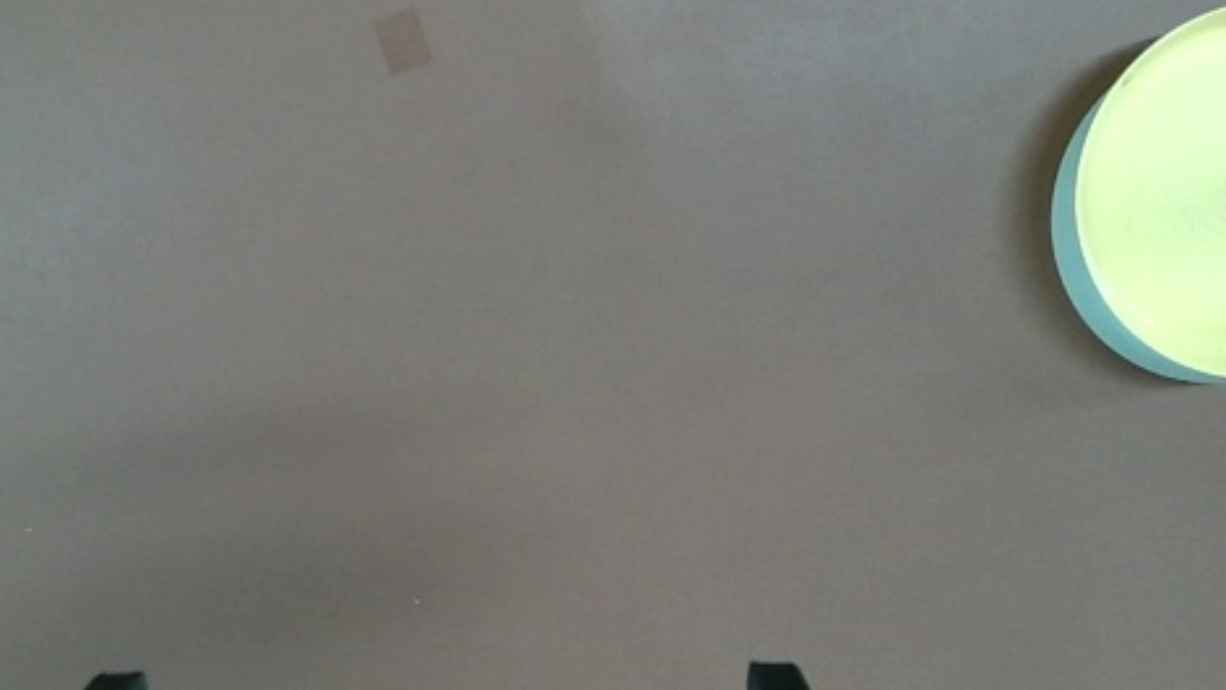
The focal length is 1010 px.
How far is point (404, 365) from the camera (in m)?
0.547
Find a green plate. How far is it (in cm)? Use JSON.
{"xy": [1081, 264], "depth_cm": 51.0}
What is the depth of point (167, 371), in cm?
55.2
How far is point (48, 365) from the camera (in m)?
0.554
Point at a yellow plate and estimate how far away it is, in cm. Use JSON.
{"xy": [1224, 193], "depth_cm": 51.9}
